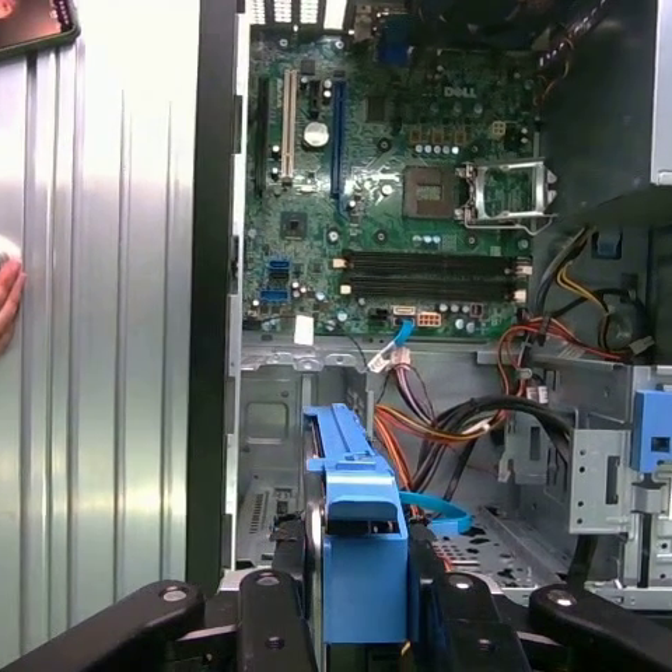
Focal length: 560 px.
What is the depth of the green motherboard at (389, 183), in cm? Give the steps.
True size ~ 21.6 cm
Endpoints: (383, 333), (394, 67)
Size in the image = sqrt((394 - 383)**2 + (333 - 67)**2) = 266 px
Distance = focal length * true size / size in the image = 560 * 21.6 / 266 = 45.5 cm
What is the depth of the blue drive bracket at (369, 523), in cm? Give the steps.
True size ~ 2.0 cm
Endpoints: (325, 528), (405, 520)
Size in the image = sqrt((405 - 325)**2 + (528 - 520)**2) = 80 px
Distance = focal length * true size / size in the image = 560 * 2.0 / 80 = 14.0 cm
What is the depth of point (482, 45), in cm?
39.7
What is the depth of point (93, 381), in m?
0.47
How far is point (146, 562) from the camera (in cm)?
46.9
